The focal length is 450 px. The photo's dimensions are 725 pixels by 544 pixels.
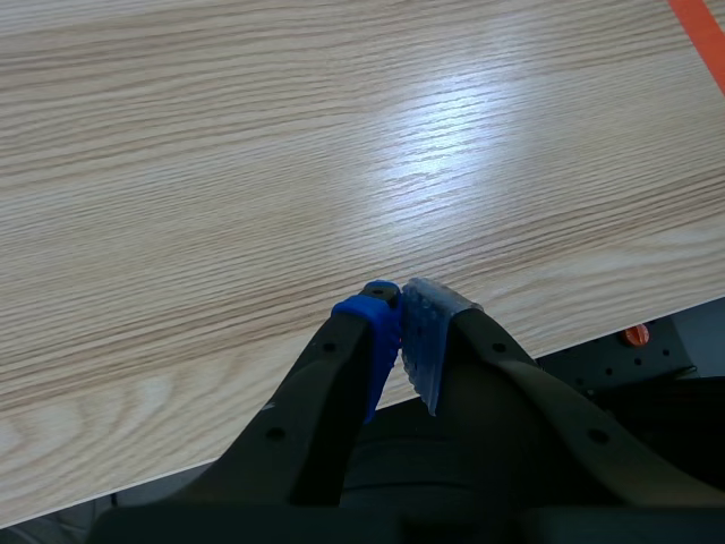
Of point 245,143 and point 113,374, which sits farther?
point 245,143

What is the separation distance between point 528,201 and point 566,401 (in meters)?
0.135

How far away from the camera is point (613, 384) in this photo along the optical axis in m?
0.383

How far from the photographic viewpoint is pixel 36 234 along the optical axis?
0.563 ft

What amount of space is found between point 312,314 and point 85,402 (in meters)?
0.086

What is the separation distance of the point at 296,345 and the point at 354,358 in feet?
0.264

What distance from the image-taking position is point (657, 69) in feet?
0.706

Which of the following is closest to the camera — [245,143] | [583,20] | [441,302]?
[441,302]

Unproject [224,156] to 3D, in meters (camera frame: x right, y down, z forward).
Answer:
(-0.059, -0.052, 0.186)

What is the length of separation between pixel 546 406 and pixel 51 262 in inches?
7.12

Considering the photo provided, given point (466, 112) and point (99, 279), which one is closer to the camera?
point (99, 279)

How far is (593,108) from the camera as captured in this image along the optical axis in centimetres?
20.6

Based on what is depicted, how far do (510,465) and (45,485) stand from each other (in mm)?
155

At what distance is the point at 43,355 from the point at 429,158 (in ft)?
0.554

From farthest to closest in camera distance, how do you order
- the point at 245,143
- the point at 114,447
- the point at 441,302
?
1. the point at 245,143
2. the point at 114,447
3. the point at 441,302

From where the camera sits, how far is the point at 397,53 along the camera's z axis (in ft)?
0.678

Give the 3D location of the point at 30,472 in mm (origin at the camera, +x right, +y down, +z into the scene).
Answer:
(-114, 65, 150)

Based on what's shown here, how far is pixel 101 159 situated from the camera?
0.182 meters

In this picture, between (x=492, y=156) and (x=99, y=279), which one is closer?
(x=99, y=279)

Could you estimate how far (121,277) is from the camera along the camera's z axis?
170 millimetres

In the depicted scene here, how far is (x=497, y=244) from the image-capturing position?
18.5cm

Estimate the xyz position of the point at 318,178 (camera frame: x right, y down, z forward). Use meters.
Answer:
(-0.020, -0.043, 0.187)

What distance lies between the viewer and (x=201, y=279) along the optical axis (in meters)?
0.172
